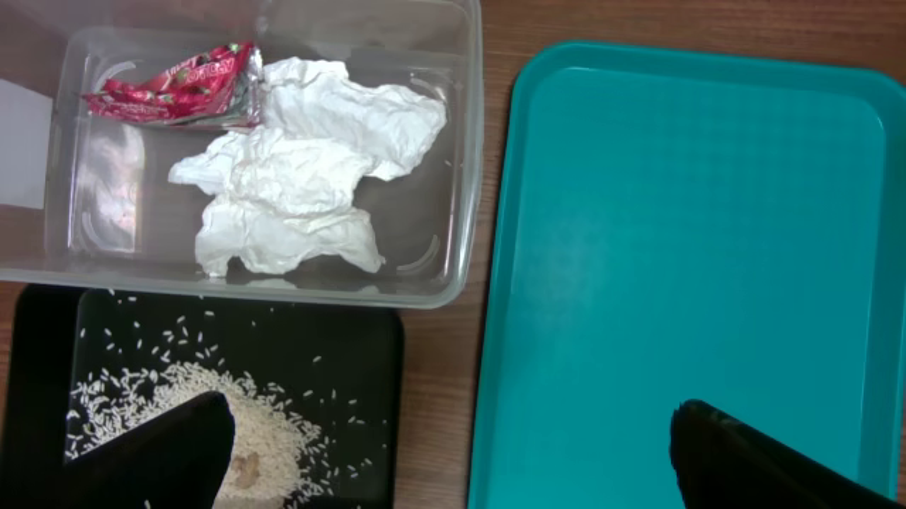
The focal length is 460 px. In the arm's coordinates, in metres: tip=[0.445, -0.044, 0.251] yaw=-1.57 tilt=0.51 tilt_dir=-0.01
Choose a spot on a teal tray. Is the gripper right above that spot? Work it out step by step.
Teal tray: at (700, 273)
Where the gripper would land: (451, 318)
Offset right in the image ≈ 0.190 m
Offset up in the image ≈ 0.036 m
Image right, in the arm's axes = (cos(yaw), sin(yaw)) = (cos(-1.57), sin(-1.57)) = (0.001, -1.000)
Image up, in the arm's axes = (-sin(yaw), cos(yaw)) = (1.000, 0.001)
Move = offset right · image right + offset up · image up = 0.190 · (0.001, -1.000) + 0.036 · (1.000, 0.001) = (0.036, -0.190) m
Target = tip + move = (0.445, -0.044) + (0.036, -0.190) = (0.481, -0.234) m
Distance to move = √(0.036² + (-0.190)²) = 0.193 m
Lined up (within 0.02 m)? 0.193 ≥ 0.02, so no
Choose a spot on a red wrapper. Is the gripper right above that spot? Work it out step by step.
Red wrapper: at (200, 94)
Where the gripper would land: (451, 318)
Offset right in the image ≈ -0.176 m
Offset up in the image ≈ 0.157 m
Image right, in the arm's axes = (cos(yaw), sin(yaw)) = (cos(-1.57), sin(-1.57)) = (0.001, -1.000)
Image up, in the arm's axes = (-sin(yaw), cos(yaw)) = (1.000, 0.001)
Move = offset right · image right + offset up · image up = -0.176 · (0.001, -1.000) + 0.157 · (1.000, 0.001) = (0.157, 0.176) m
Target = tip + move = (0.445, -0.044) + (0.157, 0.176) = (0.602, 0.132) m
Distance to move = √(0.157² + 0.176²) = 0.236 m
Lined up (within 0.02 m)? 0.236 ≥ 0.02, so no
